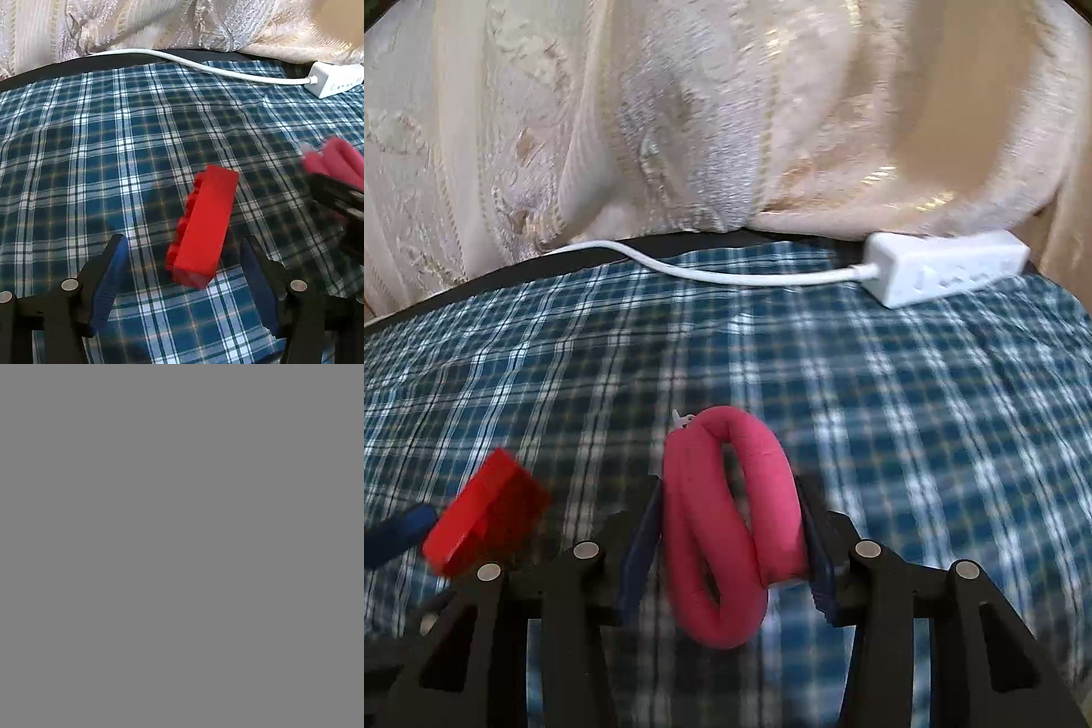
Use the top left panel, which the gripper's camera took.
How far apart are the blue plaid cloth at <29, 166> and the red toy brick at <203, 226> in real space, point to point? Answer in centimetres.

~14.4 cm

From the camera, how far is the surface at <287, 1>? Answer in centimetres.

~25.2 cm

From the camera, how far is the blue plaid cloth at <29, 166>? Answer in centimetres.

~16.0 cm

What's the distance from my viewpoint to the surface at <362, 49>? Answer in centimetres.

~20.8 cm

